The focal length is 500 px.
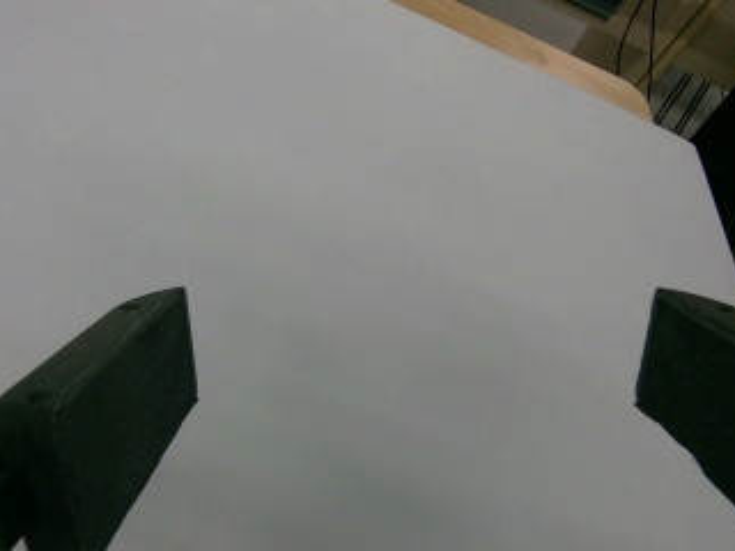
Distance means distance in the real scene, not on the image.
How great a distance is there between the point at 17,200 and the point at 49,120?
0.04 metres

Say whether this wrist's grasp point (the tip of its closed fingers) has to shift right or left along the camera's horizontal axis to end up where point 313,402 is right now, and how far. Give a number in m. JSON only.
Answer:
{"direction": "left", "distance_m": 0.025}

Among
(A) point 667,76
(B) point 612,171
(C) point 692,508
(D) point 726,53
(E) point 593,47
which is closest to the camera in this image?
(C) point 692,508

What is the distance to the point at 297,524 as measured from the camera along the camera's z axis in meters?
0.12

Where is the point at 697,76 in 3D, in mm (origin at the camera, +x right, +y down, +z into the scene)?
(790, -476, 1177)

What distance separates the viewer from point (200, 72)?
8.31 inches

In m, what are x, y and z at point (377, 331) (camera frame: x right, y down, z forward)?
(0.003, 0.018, 0.162)

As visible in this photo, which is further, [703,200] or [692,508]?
[703,200]

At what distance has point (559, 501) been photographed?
0.480 ft

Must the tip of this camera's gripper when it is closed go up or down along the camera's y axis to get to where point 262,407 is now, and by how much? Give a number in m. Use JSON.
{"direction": "down", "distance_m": 0.030}

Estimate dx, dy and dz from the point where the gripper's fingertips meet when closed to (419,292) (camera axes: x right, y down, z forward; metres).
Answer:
(0.008, 0.000, 0.064)

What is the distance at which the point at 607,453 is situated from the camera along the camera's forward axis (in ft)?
0.53

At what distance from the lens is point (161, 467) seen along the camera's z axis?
120mm

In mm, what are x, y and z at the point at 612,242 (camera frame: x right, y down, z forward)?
(114, -15, 230)

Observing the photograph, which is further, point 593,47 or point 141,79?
point 593,47

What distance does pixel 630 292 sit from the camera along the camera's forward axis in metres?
0.21

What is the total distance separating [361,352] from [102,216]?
91 mm

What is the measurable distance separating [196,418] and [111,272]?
0.05 meters

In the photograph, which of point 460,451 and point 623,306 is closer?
point 460,451

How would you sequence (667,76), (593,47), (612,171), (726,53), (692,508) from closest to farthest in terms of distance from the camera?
(692,508) < (612,171) < (726,53) < (667,76) < (593,47)

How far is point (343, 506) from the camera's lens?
0.13 m

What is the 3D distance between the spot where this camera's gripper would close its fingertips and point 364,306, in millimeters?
55

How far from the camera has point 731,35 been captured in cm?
109.9

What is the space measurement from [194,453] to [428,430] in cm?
6.5

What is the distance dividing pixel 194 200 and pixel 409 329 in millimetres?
85

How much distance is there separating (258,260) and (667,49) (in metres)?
1.35

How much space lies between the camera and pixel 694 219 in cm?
26.6
